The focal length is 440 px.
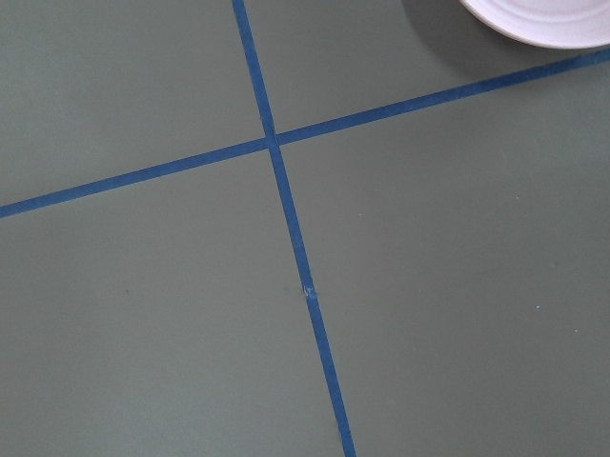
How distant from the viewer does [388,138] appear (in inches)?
14.92

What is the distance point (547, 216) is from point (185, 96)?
12.88 inches

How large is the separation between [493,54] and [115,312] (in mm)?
398

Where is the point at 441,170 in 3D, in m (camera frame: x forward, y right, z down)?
(0.377, 0.116, -0.051)

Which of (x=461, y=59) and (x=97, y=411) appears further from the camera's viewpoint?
(x=97, y=411)

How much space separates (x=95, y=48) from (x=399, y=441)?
17.30 inches

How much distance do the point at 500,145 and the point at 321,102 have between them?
0.510 ft

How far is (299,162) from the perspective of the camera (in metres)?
0.39

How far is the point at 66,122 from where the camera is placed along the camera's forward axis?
1.300ft

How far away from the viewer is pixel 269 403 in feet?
1.30

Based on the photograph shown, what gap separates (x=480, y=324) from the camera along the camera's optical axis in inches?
15.02

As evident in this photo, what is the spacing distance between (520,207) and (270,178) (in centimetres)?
21.5

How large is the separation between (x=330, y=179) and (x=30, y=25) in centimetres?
30.2

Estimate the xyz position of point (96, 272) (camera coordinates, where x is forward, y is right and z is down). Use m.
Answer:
(0.401, -0.189, 0.038)

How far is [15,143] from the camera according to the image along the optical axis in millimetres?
400

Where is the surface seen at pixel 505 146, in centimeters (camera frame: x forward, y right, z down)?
(37.3, 16.8, -7.2)

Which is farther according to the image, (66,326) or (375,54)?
(66,326)

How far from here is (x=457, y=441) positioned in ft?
1.27

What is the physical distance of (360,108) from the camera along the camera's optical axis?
37.9 cm

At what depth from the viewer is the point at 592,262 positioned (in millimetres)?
373

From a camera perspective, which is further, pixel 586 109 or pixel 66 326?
pixel 66 326
